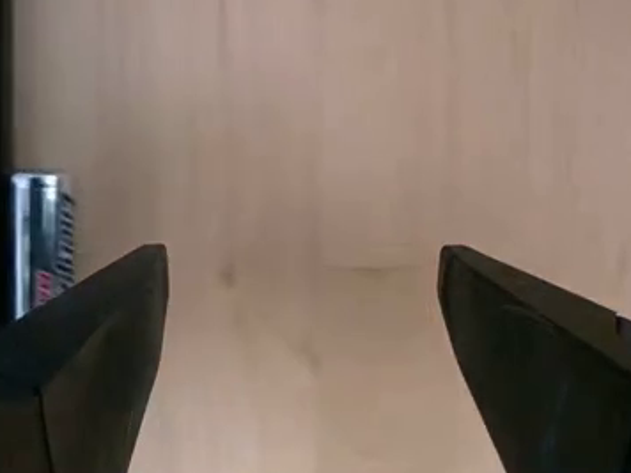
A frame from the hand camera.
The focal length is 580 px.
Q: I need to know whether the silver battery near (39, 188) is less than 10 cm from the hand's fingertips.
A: Yes.
